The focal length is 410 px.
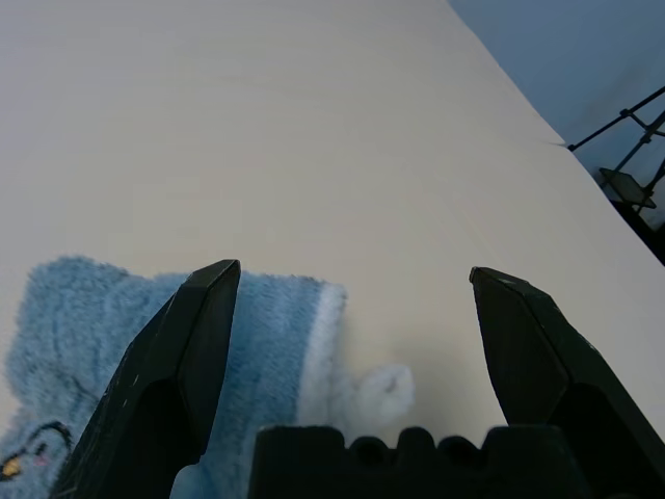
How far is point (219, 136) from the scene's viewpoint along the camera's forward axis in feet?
0.88

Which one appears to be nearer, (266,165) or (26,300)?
(26,300)

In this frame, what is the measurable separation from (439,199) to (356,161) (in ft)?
0.20

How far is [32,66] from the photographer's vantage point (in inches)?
10.82

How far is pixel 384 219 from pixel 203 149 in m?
0.12

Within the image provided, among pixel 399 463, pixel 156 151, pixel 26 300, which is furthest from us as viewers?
pixel 156 151

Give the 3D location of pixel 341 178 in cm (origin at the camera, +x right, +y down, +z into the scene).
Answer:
(0.9, -4.6, 26.6)

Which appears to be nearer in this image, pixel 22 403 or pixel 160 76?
pixel 22 403

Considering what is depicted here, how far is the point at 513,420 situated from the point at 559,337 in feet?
0.08

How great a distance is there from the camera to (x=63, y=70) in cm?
28.0

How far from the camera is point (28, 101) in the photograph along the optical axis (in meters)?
0.25

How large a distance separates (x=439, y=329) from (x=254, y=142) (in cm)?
16.7

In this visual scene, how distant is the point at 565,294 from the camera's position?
238 millimetres

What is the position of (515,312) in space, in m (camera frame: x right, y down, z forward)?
(0.047, 0.016, 0.100)

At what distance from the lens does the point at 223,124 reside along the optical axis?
0.912 feet

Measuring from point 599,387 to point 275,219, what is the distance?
17.6 cm

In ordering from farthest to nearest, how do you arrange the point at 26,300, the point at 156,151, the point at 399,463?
the point at 156,151 → the point at 26,300 → the point at 399,463

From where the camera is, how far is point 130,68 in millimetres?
301

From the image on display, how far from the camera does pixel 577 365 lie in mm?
79

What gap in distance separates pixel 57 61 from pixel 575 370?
35.1cm

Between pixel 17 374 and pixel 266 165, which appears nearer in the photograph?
pixel 17 374

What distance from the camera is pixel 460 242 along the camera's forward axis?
0.25 meters

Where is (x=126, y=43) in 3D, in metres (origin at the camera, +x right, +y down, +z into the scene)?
(-0.161, -0.165, 0.324)
